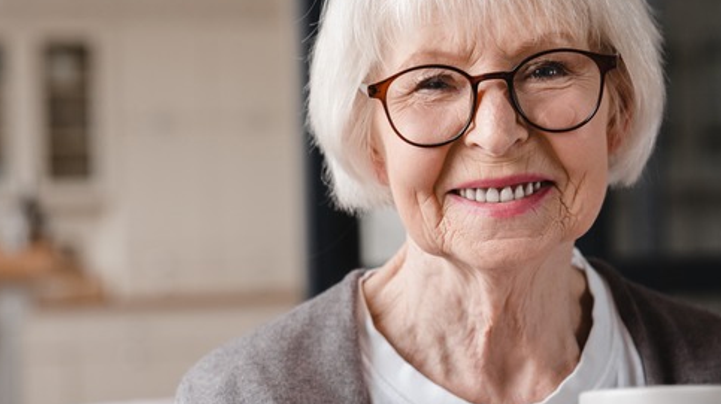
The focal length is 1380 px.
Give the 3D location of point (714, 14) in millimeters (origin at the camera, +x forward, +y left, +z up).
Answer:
(2829, -725, 385)

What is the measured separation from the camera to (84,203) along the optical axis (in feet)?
22.4

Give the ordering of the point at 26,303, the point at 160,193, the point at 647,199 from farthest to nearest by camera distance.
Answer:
the point at 160,193 → the point at 26,303 → the point at 647,199

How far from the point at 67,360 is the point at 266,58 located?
2.22 metres

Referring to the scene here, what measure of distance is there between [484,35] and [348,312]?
0.25 m

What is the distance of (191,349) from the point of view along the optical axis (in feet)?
17.2

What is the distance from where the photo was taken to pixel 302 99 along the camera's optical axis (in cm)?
165

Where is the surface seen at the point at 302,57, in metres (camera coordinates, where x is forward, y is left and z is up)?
(1.89, 0.08, 0.20)

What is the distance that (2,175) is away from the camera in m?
6.77

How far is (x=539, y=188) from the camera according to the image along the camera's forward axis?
3.02ft

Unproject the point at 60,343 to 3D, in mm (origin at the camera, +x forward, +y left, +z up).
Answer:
(5087, 1108, -524)

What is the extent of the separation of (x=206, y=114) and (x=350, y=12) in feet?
19.1

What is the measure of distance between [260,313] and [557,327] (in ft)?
14.1

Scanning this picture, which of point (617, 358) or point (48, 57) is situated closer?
point (617, 358)

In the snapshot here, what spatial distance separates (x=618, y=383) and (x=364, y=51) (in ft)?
1.06

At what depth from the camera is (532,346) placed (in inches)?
40.9

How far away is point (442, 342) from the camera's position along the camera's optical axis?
3.42 ft

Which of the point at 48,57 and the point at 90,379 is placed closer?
the point at 90,379

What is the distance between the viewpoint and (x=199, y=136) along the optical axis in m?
6.74

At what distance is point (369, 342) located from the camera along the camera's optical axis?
3.42 ft

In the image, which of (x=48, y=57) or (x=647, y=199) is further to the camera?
(x=48, y=57)

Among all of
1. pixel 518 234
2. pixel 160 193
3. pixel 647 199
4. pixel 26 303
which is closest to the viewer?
pixel 518 234

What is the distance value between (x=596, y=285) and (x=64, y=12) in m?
6.05
